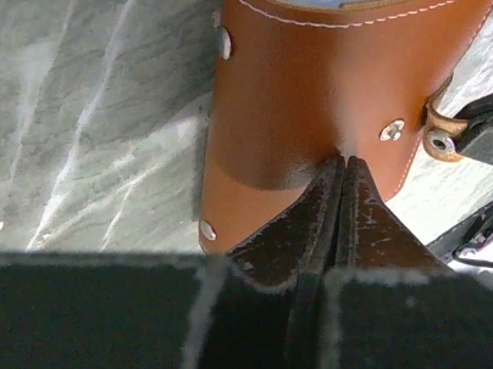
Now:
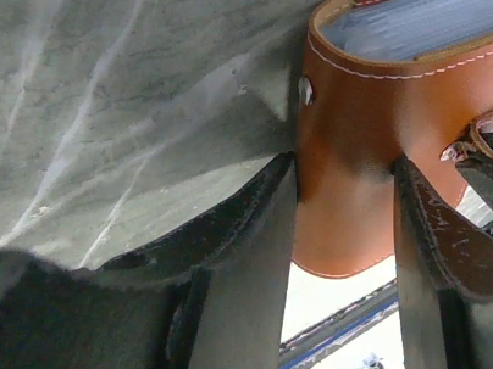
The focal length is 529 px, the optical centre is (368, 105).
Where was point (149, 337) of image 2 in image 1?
on the gripper
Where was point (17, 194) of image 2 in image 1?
[23, 226]
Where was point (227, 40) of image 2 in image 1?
[190, 84]
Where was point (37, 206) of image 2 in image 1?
[41, 234]
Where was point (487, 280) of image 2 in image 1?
on the gripper
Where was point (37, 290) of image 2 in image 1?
on the gripper
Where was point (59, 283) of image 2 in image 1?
on the gripper
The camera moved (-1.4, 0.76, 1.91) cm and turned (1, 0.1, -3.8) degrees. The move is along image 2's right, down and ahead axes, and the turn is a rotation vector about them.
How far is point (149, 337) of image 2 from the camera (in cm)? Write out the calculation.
Same point in image 1: it moves with the camera, so can't triangulate
Depth: about 5.0 cm
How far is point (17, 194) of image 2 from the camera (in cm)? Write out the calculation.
Same point in image 1: (23, 226)
Lens distortion: small
Corrected for the turn = (23, 226) rotated by (-1, -0.1, 3.8) degrees = (13, 213)
Shift in y = 213 - 194 = 19 px
Pixels from centre = 213 - 105 = 108 px
Depth = (focal length * move down - pixels from centre * move ahead) / shift = (529 * 0.76 - 108 * 1.91) / 19 = (402.04 - 206.28) / 19 = 195.76 / 19 = 10.3 cm
